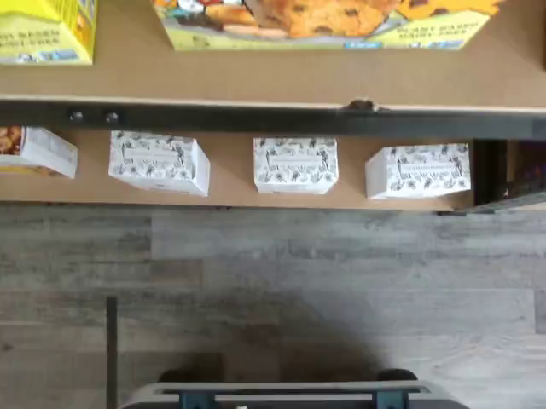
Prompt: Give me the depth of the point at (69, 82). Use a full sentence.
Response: The distance between the lens and the point at (69, 82) is 27.5 cm.

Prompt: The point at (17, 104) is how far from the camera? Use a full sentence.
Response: The camera is separated from the point at (17, 104) by 28.7 cm.

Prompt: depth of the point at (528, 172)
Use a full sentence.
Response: The z-distance from the camera to the point at (528, 172) is 73.3 cm.

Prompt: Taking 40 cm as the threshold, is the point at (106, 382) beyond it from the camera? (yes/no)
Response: yes

